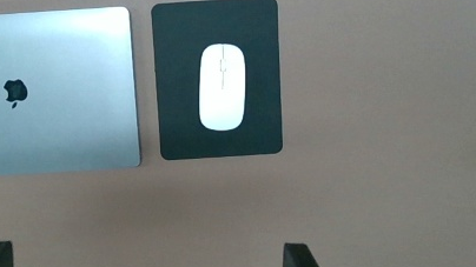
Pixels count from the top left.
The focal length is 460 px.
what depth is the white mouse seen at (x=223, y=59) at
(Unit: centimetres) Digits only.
59.8
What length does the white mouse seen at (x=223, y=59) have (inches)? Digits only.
4.5
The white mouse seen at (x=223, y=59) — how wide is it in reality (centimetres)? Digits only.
5.9
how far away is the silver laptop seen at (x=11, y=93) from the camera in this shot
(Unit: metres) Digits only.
0.593
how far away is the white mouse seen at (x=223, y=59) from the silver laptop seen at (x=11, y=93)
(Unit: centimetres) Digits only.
28.0
